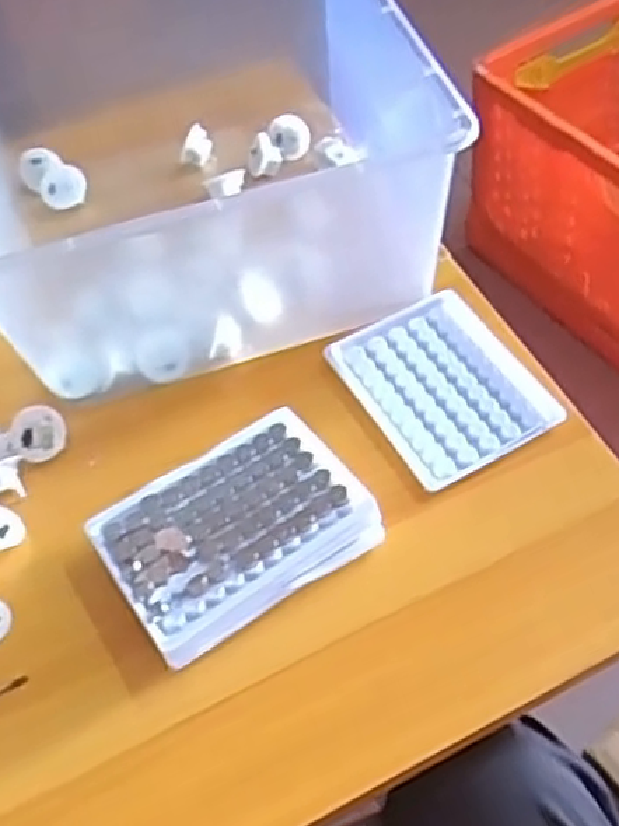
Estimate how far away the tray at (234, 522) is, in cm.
53.5
